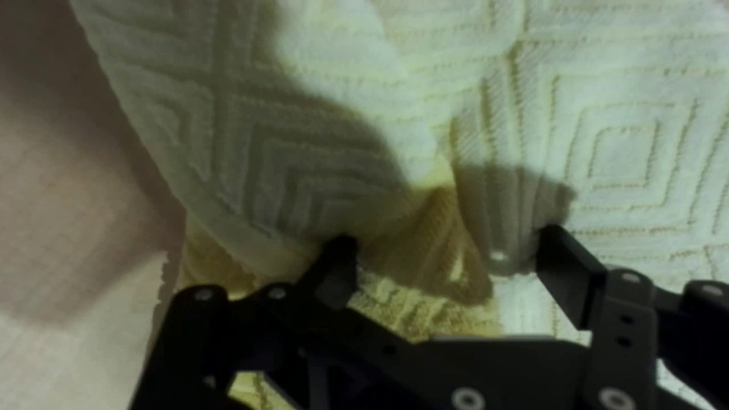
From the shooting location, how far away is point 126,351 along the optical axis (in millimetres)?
185

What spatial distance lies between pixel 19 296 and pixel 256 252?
0.112 m

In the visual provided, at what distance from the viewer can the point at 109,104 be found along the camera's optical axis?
145mm

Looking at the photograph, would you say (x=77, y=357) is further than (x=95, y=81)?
Yes

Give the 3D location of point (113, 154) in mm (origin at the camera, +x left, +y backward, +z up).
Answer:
(91, -151, 19)

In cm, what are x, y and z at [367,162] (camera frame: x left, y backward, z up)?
(0.0, -12.6, 1.4)

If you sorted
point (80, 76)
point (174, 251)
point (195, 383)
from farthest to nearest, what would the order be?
point (174, 251) → point (80, 76) → point (195, 383)

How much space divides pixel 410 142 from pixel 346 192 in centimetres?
2.6

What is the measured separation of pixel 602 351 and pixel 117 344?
0.188 m

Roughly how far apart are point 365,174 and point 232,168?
0.040 meters

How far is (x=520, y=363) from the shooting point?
87 mm

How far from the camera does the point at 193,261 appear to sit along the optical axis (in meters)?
0.153

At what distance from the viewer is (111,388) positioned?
192mm

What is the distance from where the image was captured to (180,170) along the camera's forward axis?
0.426 ft

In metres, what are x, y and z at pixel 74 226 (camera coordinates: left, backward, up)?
(0.112, -0.161, -0.007)

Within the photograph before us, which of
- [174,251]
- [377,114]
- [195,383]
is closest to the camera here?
[195,383]

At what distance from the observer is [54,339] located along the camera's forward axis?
0.591 feet

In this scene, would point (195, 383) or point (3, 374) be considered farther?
point (3, 374)

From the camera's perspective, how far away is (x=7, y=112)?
143mm

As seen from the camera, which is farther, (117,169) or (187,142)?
(117,169)

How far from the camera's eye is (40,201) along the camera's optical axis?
0.513ft

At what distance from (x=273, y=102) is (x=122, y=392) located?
164 mm
